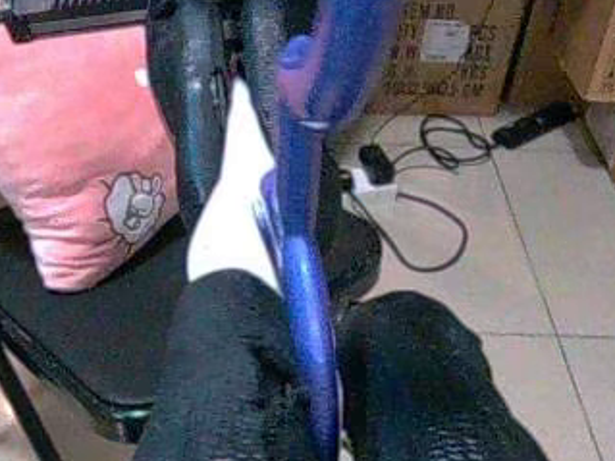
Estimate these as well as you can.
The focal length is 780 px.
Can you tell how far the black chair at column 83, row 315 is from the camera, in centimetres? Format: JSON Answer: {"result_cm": 76.7}
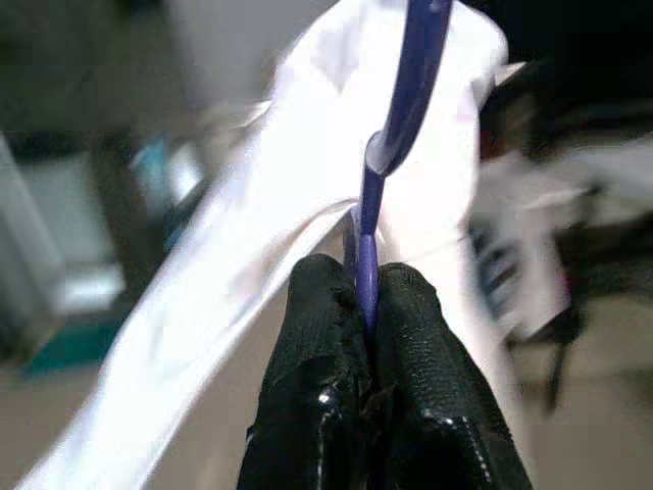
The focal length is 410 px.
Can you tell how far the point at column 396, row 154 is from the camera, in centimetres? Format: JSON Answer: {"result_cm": 6.7}
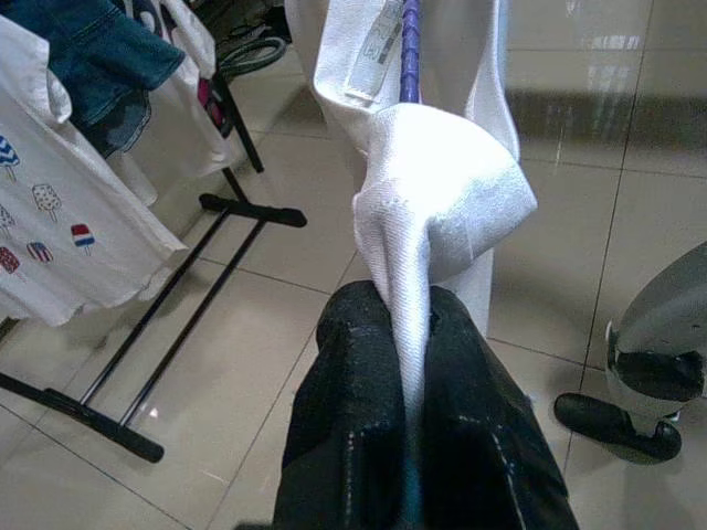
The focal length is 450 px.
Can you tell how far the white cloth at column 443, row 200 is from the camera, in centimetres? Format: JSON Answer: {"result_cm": 7.6}
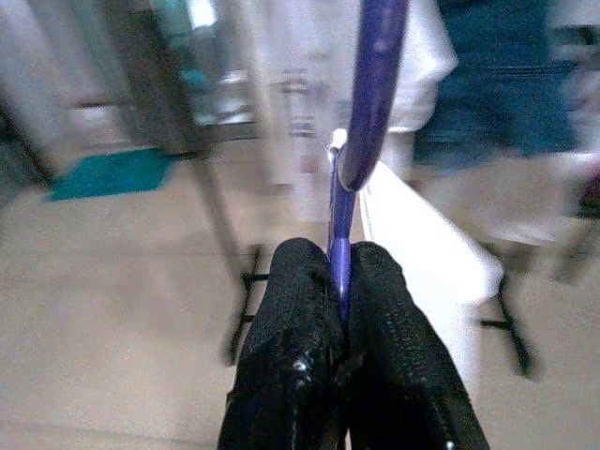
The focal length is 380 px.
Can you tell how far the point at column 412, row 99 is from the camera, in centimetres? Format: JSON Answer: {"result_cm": 49.1}
